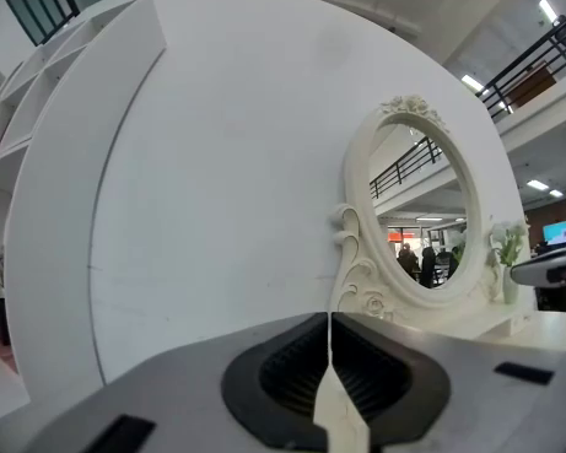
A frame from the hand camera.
[request] Pixel 298,141 or pixel 255,289: which one is farther away from the camera? Use a full sentence.
[reply] Of pixel 298,141 and pixel 255,289, the one farther from the camera is pixel 298,141.
[request] I'd like the distance from the camera to pixel 449,173. Use a full sentence.
[reply] From the viewpoint of this photo, pixel 449,173 is 0.478 m away.
[request] Which is the more faraway one, pixel 356,82 or pixel 271,305? Use a full sentence.
[reply] Of pixel 356,82 and pixel 271,305, the one with the larger depth is pixel 356,82.
[request] what's the real distance pixel 298,141 to pixel 356,82
Use a full sentence.
[reply] The distance from pixel 298,141 to pixel 356,82 is 0.378 m.
[request] Which one is more in the foreground, pixel 297,53 or pixel 273,151? Use a full sentence.
[reply] The nearer to the camera, of pixel 297,53 and pixel 273,151, is pixel 273,151.
[request] Judging from the image, how far is pixel 273,151 from pixel 297,53? Tell me briefly.
[reply] Straight-line distance, pixel 273,151 to pixel 297,53: 0.486 m.
